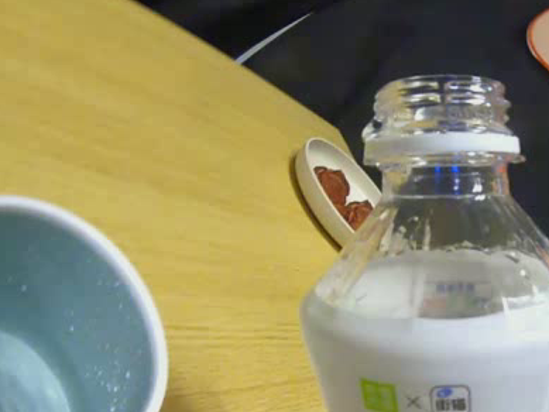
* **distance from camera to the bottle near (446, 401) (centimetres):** 6.5
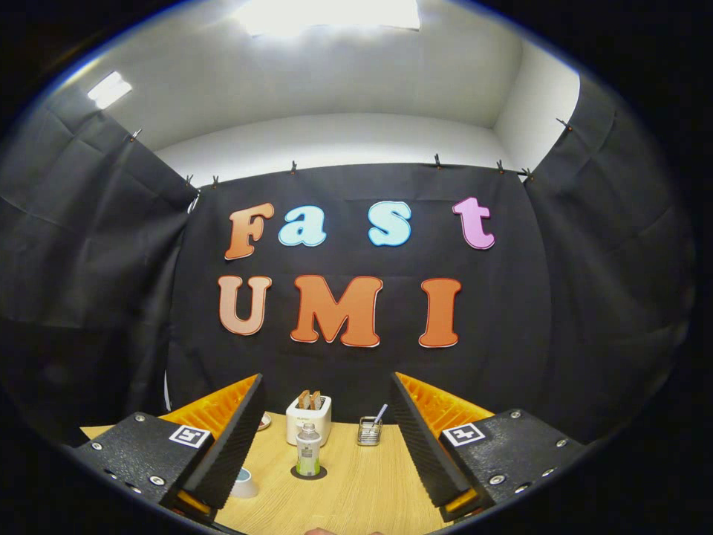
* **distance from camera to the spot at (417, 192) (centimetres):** 110.8
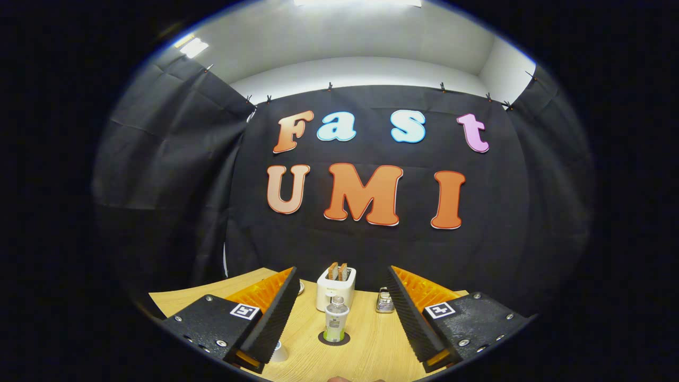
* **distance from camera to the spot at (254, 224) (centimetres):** 96.0
